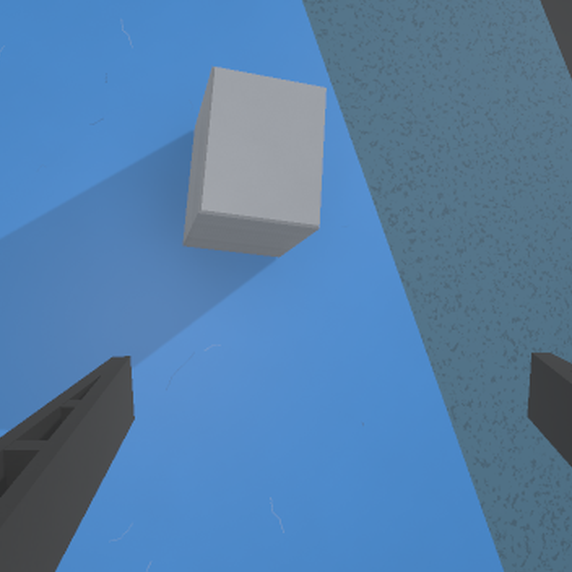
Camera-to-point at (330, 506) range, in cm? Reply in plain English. Around 25.9 cm.
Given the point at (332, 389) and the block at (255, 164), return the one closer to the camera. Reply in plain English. The block at (255, 164), by the look of it.
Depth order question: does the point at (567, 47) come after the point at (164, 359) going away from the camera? yes
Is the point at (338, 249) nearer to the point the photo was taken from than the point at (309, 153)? no
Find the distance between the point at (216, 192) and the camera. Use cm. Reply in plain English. Depth: 20.2 cm.
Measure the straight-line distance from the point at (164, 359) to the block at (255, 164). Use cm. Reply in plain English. I'd say 9.7 cm.
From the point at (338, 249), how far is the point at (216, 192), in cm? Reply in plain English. Around 9.3 cm, point to point.
